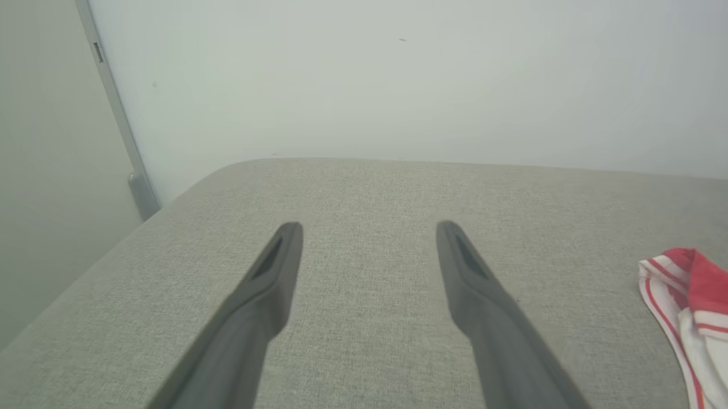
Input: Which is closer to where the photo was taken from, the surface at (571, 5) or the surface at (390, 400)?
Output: surface at (390, 400)
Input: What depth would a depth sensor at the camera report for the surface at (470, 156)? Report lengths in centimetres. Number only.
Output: 67.5
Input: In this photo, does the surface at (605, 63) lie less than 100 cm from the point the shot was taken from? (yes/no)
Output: Yes
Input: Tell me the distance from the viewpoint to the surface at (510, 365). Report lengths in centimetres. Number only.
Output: 6.0
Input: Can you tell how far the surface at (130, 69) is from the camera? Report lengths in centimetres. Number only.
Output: 72.0
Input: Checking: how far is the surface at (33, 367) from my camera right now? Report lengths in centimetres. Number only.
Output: 24.6
